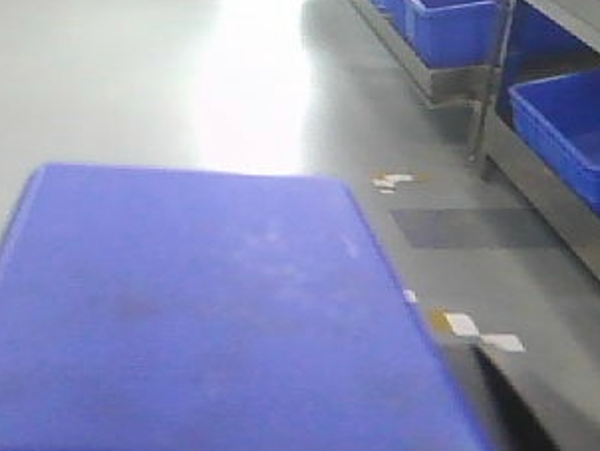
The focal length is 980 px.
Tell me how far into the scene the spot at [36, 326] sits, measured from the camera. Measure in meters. 0.083 m
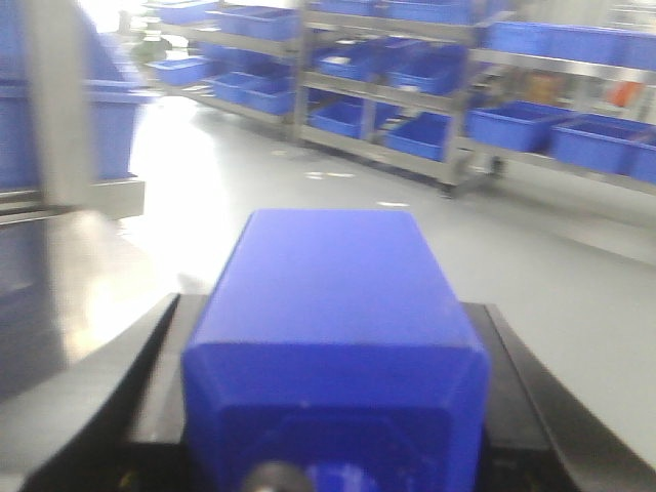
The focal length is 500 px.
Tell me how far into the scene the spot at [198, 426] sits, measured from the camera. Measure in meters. 0.072 m
